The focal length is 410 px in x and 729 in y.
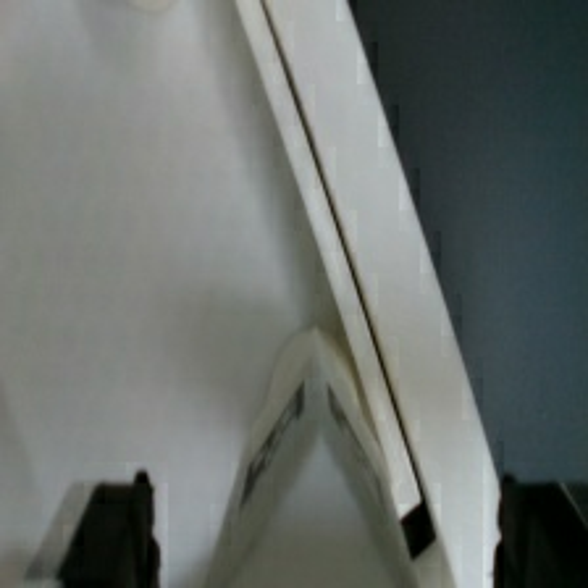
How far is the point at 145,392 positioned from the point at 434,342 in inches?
4.16

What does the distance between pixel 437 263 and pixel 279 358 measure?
0.205ft

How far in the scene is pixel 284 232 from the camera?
0.154 meters

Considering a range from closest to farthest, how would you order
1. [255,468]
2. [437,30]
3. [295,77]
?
[255,468], [295,77], [437,30]

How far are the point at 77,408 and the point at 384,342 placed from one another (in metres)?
0.117

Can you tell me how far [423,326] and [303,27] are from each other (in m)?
0.064

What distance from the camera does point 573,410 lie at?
0.518 ft

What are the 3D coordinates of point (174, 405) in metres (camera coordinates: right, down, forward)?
(-0.047, 0.025, 0.158)

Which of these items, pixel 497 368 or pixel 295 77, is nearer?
pixel 295 77

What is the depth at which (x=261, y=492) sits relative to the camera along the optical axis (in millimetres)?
83

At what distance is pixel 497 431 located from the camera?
6.26 inches

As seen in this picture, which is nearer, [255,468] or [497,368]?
[255,468]

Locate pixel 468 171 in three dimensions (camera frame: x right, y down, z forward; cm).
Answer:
(6.3, -2.4, 15.3)

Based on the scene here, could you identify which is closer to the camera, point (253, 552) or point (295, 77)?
point (253, 552)

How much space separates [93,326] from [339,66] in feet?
0.349

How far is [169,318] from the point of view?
0.157 metres

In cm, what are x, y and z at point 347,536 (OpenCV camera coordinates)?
(0.8, 2.4, 7.1)

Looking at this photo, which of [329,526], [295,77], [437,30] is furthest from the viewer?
[437,30]

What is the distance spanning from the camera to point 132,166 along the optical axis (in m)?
0.154

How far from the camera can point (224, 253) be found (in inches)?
6.09

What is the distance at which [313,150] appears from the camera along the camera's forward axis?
0.129 m

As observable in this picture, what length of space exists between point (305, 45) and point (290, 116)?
0.042 feet

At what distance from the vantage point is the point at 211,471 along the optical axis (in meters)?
0.159
